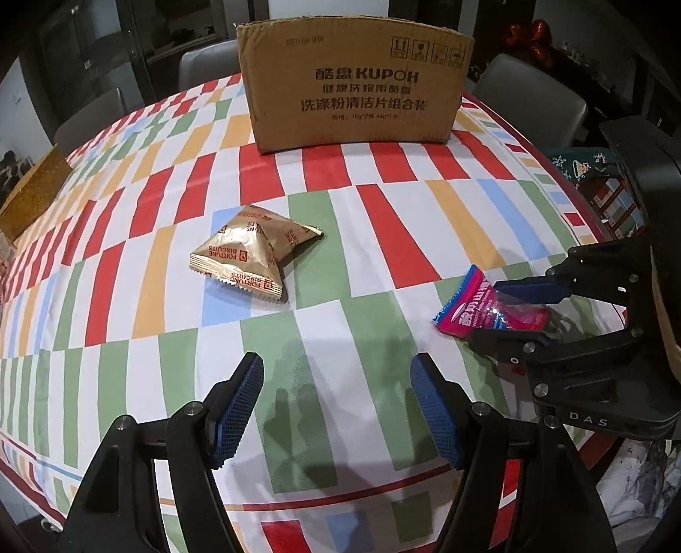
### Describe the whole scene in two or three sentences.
A table with a colourful striped cloth holds a cardboard box, a shiny gold packet and a bright pink packet. Black gripper jaws reach in from the bottom of the view, and another black gripper is at the right by the pink packet. Dark chairs stand around the far side of the table.

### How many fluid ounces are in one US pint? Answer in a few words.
16 US fluid ounces

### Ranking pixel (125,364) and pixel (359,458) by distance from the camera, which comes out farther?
pixel (125,364)

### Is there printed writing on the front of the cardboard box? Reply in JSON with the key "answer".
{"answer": "yes"}

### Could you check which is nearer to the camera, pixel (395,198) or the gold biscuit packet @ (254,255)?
the gold biscuit packet @ (254,255)

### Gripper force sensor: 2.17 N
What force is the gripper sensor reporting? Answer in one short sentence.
The gripper sensor reports 2.17 N.

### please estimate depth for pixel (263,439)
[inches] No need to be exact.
5 inches

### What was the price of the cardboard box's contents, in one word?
Unknown

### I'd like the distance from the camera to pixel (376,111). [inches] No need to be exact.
9 inches

